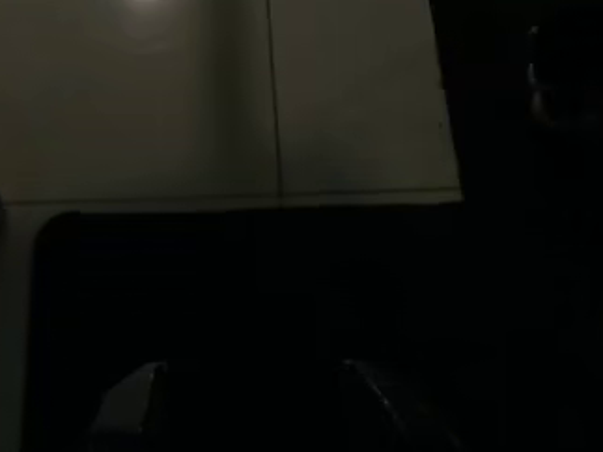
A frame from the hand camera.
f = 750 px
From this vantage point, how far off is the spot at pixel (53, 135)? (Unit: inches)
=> 36 in
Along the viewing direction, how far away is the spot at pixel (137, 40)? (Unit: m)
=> 0.98 m
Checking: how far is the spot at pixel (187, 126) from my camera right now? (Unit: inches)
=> 37 in
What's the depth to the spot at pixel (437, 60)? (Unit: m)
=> 0.99 m
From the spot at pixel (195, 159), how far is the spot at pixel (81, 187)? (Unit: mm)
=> 141 mm
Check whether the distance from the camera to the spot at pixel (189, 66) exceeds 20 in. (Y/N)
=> Y
